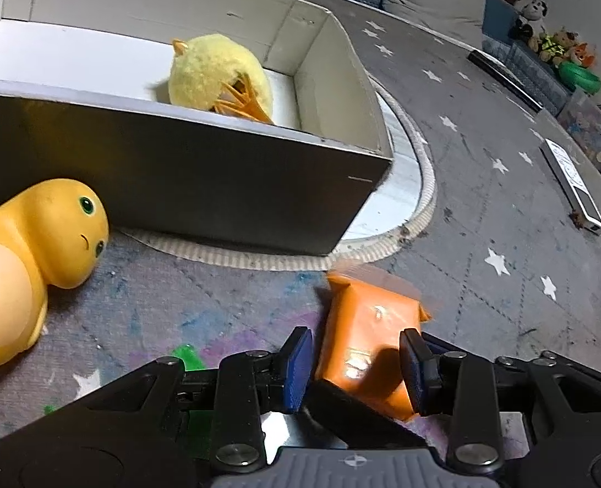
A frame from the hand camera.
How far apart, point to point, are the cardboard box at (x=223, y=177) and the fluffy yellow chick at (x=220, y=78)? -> 7.0 centimetres
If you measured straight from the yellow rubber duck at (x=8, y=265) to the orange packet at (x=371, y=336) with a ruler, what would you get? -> 14.1 centimetres
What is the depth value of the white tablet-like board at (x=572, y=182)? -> 41.7 centimetres
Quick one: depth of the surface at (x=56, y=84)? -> 21.4 centimetres
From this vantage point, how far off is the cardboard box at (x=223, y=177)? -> 16.3 centimetres
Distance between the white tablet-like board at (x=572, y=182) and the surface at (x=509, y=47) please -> 216.6 centimetres
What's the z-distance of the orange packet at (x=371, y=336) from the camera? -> 16.2 centimetres
